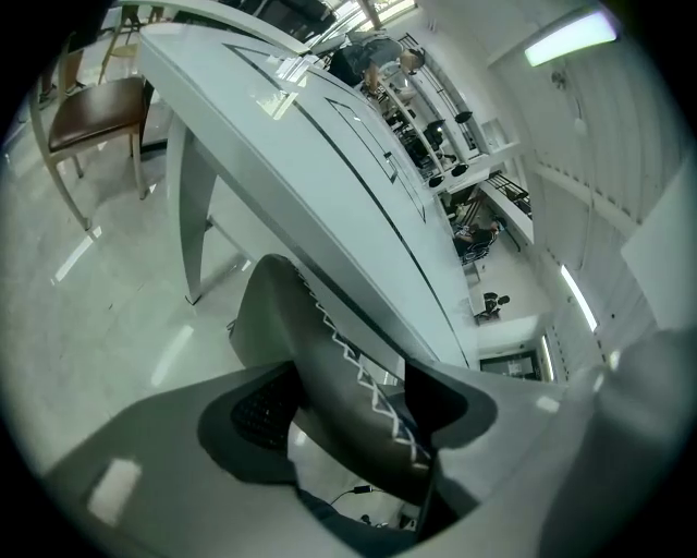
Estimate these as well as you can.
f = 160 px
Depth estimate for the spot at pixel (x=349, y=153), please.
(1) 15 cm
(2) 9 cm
(2)
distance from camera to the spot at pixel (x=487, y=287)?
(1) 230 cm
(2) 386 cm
(2)
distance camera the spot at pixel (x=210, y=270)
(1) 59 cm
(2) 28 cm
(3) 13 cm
(1)
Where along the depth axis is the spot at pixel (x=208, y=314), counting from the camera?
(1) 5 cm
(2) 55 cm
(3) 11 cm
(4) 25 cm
(2)
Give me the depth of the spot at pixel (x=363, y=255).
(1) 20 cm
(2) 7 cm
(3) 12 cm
(2)
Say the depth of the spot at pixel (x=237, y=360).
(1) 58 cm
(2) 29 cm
(1)
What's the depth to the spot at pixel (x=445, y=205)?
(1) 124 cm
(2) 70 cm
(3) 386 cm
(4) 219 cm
(3)
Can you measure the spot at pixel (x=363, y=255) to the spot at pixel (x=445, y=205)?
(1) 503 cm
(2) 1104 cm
(1)
